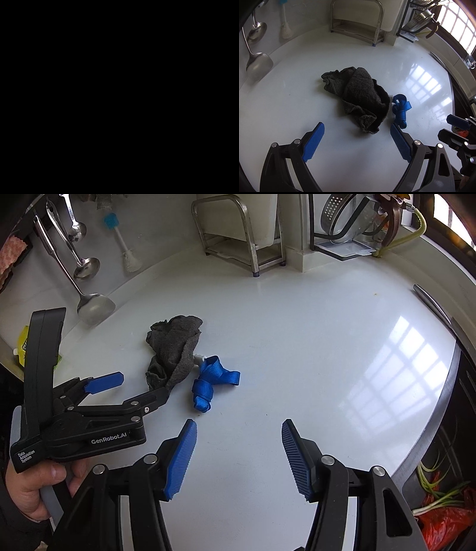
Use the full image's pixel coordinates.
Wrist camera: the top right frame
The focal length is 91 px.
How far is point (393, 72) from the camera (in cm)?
21.3
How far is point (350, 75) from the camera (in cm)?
16.3
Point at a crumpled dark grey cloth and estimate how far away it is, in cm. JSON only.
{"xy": [359, 96], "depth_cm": 13.9}
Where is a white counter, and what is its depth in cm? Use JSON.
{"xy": [298, 88], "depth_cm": 16.2}
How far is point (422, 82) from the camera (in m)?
0.211
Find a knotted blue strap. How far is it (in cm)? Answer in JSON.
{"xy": [400, 109], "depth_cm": 13.8}
